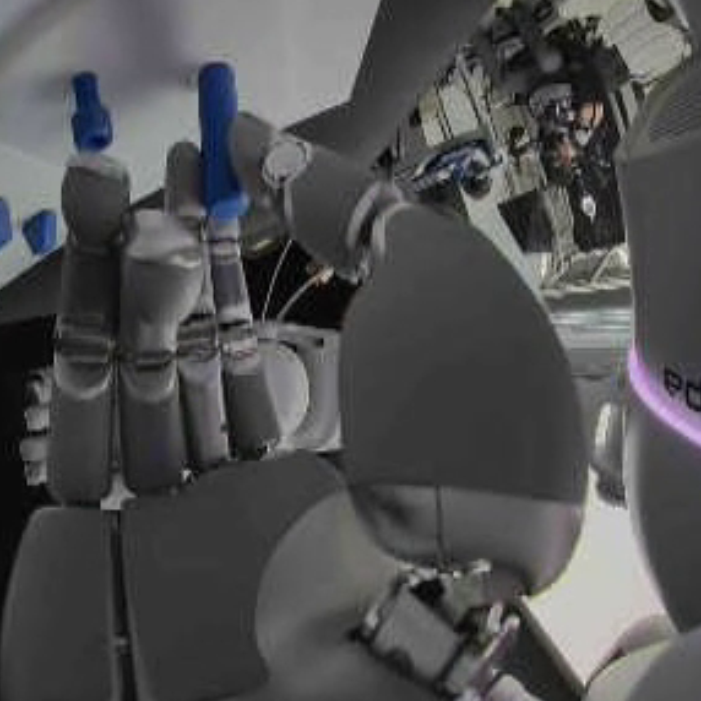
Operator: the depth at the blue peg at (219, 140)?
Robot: 9.8 cm.
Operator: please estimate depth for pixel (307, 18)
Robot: 10.3 cm.
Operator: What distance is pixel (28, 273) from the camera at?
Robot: 20.3 cm.
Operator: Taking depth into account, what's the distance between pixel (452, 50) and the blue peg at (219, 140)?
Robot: 19.9 cm.
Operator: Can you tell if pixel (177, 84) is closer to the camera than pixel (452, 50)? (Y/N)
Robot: Y.
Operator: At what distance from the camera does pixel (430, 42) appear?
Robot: 17.4 cm.
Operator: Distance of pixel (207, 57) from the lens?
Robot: 9.5 cm.
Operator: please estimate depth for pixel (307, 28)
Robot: 10.9 cm.
